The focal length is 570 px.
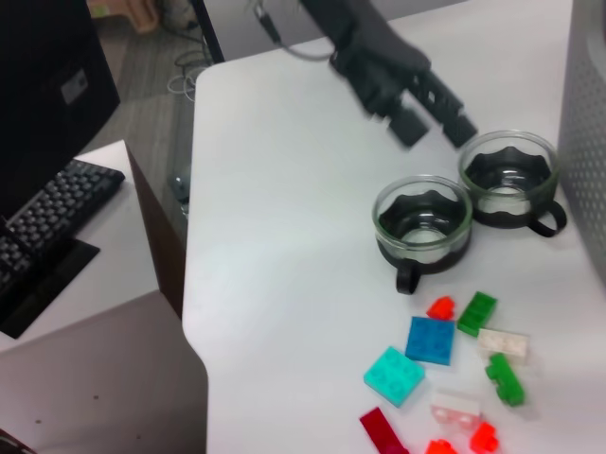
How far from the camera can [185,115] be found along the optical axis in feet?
6.110

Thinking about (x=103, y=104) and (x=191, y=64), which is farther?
(x=191, y=64)

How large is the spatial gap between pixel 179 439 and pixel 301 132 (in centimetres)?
70.1

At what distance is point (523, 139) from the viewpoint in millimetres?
461

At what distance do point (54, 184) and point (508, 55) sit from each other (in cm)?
68.5

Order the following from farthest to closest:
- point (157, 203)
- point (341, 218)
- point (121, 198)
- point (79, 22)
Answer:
point (157, 203) → point (121, 198) → point (79, 22) → point (341, 218)

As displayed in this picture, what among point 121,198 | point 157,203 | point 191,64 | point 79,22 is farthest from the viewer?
point 191,64

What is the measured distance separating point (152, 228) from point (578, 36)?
27.12 inches

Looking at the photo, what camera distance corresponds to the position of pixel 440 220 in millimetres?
471

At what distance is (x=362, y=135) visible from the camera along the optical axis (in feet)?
1.898

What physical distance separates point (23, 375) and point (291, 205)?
20.31 inches

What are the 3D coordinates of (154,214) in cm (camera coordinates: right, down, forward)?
(-26.1, -2.8, 97.7)

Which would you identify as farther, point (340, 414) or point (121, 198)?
point (121, 198)

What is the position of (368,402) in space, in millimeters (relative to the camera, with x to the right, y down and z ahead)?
(42, 119, 399)

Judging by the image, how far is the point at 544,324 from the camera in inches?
16.03

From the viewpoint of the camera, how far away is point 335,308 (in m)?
0.454

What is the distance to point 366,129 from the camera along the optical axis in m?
0.583

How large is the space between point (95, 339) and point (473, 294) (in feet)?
1.850

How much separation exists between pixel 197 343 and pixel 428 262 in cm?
19.4

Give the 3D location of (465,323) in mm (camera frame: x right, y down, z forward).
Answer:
(112, 66, 411)

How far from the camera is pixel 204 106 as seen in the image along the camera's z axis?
26.34 inches

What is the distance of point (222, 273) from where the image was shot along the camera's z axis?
50.2 cm

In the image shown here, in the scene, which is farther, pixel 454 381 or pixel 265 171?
pixel 265 171
